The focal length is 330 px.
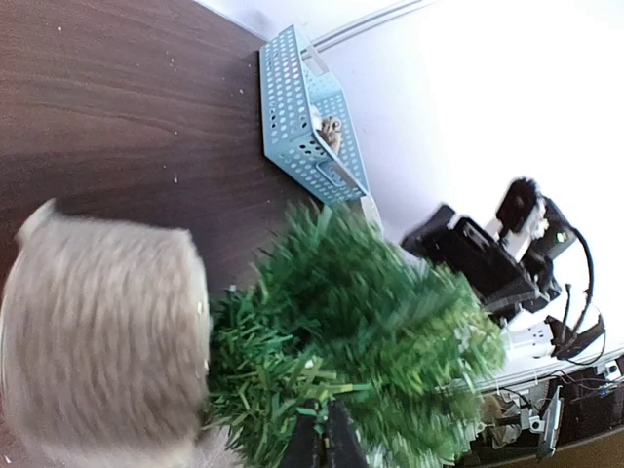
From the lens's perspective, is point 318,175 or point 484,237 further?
point 318,175

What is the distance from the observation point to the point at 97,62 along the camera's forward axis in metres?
0.207

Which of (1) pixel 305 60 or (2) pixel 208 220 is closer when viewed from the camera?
(2) pixel 208 220

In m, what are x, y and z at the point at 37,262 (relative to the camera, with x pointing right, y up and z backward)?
(-0.161, -0.010, -0.139)

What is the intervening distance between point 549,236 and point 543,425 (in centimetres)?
83.3

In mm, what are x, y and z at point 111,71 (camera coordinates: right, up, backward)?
(-184, 152, -221)

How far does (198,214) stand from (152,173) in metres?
0.060

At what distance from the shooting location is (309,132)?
1.292 feet

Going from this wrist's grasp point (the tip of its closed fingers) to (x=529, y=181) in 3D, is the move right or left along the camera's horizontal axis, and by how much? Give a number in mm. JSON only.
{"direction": "right", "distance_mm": 188}

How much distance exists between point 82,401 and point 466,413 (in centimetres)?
20.2

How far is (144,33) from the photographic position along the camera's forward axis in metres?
0.267

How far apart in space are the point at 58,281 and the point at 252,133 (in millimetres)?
335

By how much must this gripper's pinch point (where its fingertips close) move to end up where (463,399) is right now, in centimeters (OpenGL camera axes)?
(7.0, -2.4, -4.8)

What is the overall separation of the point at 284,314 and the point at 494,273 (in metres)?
0.231

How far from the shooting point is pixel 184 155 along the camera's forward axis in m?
0.292

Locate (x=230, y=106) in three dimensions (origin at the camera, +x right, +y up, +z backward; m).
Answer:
(-0.117, 0.179, -0.391)

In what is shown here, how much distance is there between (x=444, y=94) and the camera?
68.6 centimetres

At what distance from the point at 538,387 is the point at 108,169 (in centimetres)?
104.8

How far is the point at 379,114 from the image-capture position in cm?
74.7

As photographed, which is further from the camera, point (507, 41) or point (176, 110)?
point (507, 41)

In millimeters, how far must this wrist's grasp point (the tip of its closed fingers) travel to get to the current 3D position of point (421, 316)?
82

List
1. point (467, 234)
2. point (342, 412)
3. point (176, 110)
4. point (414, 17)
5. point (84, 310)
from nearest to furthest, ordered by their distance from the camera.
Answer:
point (342, 412) → point (84, 310) → point (176, 110) → point (467, 234) → point (414, 17)

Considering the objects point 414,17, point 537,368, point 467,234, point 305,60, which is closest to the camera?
point 467,234

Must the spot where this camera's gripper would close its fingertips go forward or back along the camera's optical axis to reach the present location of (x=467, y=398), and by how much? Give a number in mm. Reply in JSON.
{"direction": "forward", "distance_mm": 48}

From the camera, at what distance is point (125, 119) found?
0.755 ft

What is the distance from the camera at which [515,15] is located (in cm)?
56.7

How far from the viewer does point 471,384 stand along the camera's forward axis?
0.144 metres
